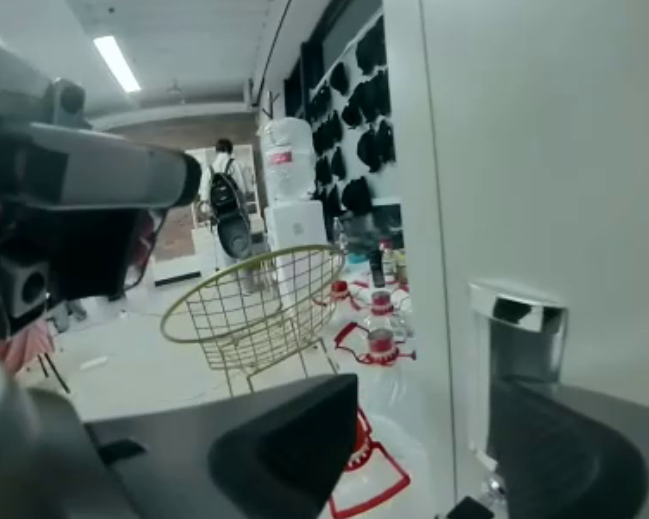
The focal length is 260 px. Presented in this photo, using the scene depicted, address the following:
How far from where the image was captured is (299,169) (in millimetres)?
1475

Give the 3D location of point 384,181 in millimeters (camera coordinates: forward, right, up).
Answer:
(1588, 357, 495)

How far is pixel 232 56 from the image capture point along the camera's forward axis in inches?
118.49

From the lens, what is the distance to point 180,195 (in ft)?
0.384

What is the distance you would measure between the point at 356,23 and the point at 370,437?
2448 mm

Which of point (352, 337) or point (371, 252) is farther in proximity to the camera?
point (371, 252)

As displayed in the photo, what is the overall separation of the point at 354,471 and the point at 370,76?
6.237 ft

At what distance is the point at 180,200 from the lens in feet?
0.390

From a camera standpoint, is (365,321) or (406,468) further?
(365,321)

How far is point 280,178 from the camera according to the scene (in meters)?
1.475

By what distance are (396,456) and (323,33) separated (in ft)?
10.421

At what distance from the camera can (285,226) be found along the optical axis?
1453mm

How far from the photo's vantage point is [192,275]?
4388 millimetres

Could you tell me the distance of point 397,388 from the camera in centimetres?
46.5

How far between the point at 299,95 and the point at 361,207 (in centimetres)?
213.3

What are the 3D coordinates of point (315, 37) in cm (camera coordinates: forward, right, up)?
(230.6, -27.1, 227.2)

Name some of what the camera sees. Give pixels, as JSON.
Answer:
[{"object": "chrome handle", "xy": [525, 328]}]

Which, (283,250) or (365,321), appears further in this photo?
(365,321)
